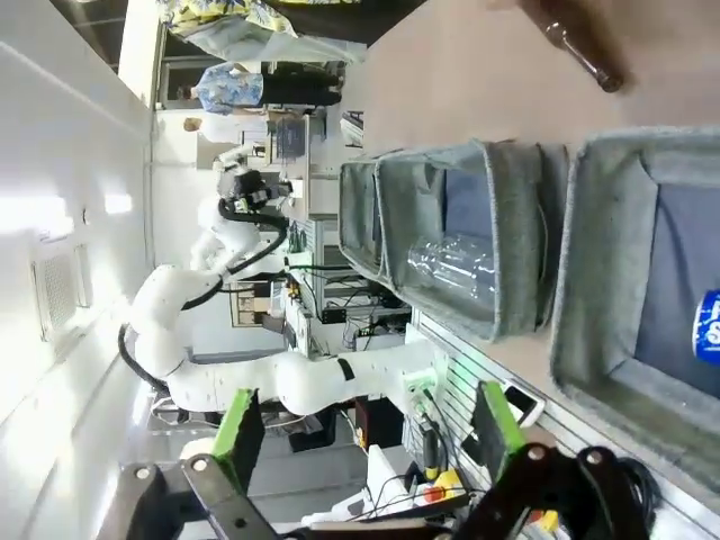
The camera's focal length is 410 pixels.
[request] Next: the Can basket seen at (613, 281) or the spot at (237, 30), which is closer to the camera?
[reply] the Can basket seen at (613, 281)
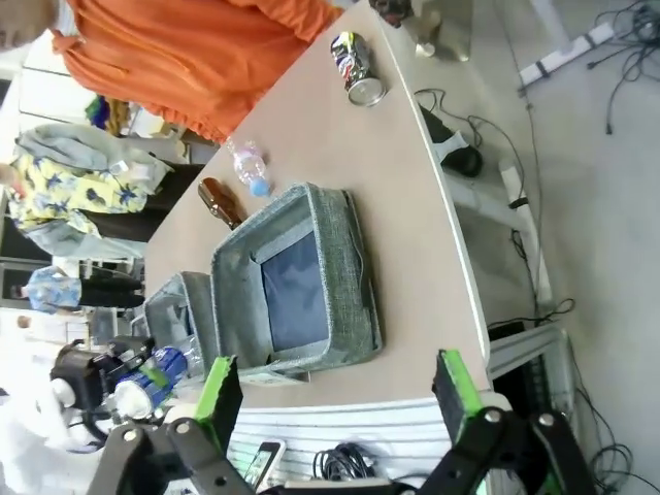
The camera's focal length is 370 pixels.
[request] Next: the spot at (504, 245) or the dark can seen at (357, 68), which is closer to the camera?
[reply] the dark can seen at (357, 68)
